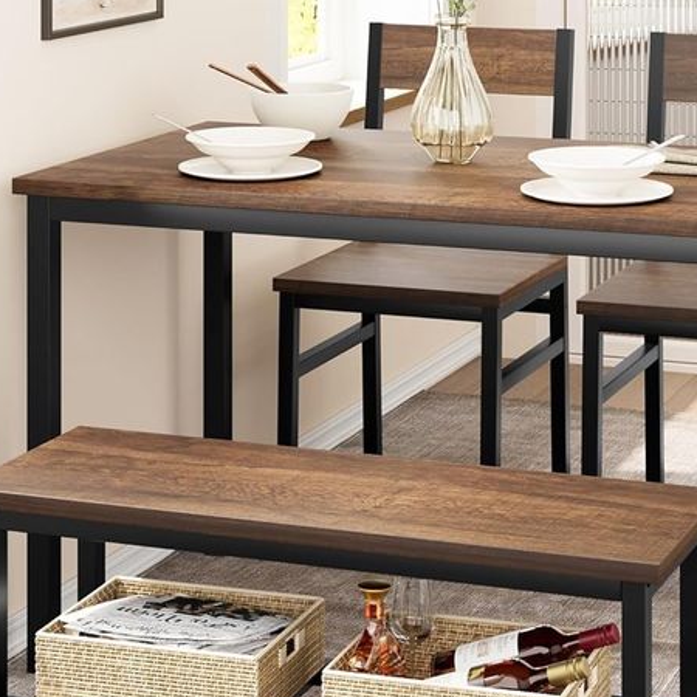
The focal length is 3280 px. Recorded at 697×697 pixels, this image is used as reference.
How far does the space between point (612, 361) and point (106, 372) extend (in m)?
3.18

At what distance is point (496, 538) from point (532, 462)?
3.35 meters

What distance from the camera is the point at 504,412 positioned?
8032mm

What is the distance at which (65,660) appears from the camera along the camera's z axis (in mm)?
4391

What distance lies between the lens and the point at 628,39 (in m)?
8.63

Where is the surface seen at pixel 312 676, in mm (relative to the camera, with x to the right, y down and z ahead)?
(-50, 452, 4528)

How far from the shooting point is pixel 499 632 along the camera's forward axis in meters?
4.50

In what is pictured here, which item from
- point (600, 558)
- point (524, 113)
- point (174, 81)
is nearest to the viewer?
point (600, 558)

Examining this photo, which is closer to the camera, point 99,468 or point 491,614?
point 99,468

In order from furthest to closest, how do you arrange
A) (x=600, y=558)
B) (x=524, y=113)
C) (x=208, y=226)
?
(x=524, y=113)
(x=208, y=226)
(x=600, y=558)

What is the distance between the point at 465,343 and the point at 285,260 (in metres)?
1.82

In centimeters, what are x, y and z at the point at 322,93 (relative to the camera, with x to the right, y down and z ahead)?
(-5, -46, 590)

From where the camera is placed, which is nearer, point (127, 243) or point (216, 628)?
point (216, 628)

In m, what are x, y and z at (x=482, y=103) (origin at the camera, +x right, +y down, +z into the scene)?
(0.22, -0.41, 5.46)

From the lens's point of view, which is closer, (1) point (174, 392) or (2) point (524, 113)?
(1) point (174, 392)

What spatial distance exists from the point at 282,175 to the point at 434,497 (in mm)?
1091

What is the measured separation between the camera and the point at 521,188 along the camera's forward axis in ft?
16.6

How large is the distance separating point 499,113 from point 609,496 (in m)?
4.50

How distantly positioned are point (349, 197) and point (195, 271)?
1.42 metres

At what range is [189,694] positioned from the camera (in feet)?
14.1

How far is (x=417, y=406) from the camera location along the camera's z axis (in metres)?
8.10

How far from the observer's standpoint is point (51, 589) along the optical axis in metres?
5.34

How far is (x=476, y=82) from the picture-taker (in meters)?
5.45
